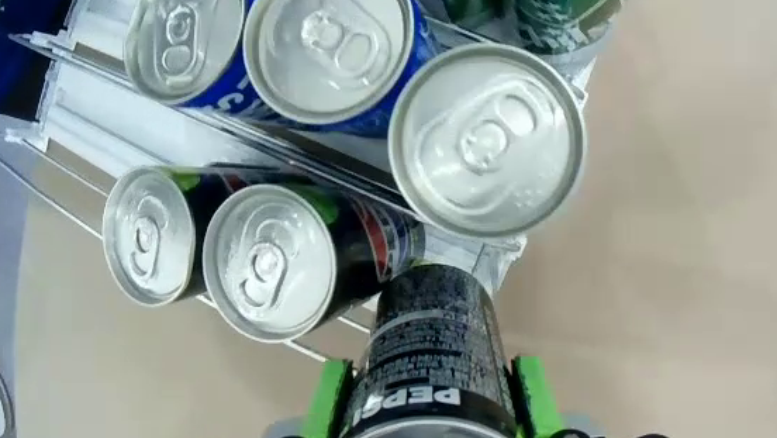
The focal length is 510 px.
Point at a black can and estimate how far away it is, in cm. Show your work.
Position in the image: (296, 252)
Opposite edges: (275, 185), (343, 308)
Apparent size = √((343 - 275)² + (308 - 185)²) = 141 px
Physical size ≈ 4.7 cm
Distance from the camera = focal length × physical size / apparent size = 510 × 4.7 / 141 = 17.0 cm
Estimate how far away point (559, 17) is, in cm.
16.3
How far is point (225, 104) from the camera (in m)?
0.16
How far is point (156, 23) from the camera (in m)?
0.14
